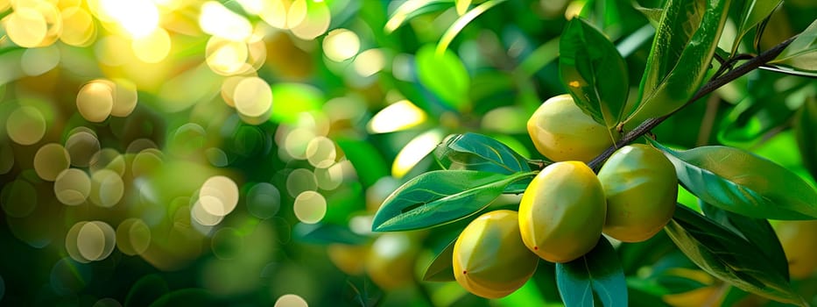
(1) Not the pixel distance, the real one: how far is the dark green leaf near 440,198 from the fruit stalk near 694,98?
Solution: 64 millimeters
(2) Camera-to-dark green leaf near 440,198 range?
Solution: 281 millimeters
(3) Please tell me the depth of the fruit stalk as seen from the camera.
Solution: 275 millimeters
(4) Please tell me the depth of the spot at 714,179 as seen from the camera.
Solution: 272 millimeters
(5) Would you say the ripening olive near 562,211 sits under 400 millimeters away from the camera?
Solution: Yes
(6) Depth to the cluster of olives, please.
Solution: 265 millimeters
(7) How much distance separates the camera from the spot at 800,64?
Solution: 283 millimeters
